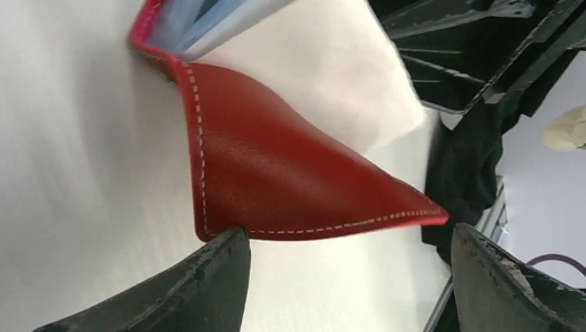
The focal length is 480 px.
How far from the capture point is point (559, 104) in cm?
58.6

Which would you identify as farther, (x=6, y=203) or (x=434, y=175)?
(x=434, y=175)

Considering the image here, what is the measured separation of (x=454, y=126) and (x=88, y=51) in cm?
32.6

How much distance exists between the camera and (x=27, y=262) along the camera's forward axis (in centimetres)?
13.4

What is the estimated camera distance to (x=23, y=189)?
0.133 meters

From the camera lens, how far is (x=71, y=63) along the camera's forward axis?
0.145 metres

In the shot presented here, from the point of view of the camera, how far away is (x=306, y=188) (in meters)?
0.139

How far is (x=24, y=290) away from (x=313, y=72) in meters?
0.103

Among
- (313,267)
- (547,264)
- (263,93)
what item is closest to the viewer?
(263,93)

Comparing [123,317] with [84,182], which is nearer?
[123,317]

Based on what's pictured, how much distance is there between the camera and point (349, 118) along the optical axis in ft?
0.558

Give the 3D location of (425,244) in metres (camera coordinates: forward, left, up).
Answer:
(0.387, -0.111, -0.066)

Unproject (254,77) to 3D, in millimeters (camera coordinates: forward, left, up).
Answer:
(159, 12, 29)

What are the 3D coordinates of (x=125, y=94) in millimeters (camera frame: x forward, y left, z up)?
(159, 52, 22)

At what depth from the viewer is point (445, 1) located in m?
0.178

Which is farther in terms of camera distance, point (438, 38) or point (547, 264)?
point (547, 264)

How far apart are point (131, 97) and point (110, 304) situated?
0.085 metres

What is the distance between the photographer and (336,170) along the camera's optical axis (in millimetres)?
141

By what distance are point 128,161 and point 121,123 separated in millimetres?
12

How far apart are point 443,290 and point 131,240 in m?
0.337

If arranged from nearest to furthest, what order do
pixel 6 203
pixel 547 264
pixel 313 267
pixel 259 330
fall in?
pixel 6 203 → pixel 259 330 → pixel 313 267 → pixel 547 264

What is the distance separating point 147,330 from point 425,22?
15.0cm

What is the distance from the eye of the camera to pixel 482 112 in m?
0.398
